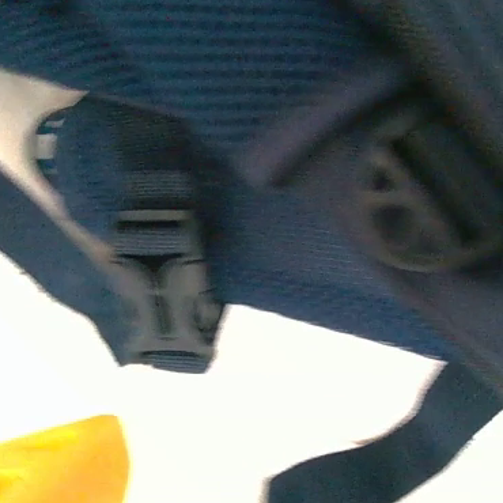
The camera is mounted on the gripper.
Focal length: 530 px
1. which direction does the loose dark strap at pixel x=390, y=466 need to be dragged to reach the buckle at pixel x=167, y=301, right or left? Return JSON.
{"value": "left"}
2. Should the buckle at pixel x=167, y=301 go down or up in the frame in order to reach the loose dark strap at pixel x=390, y=466? Return JSON.
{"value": "down"}
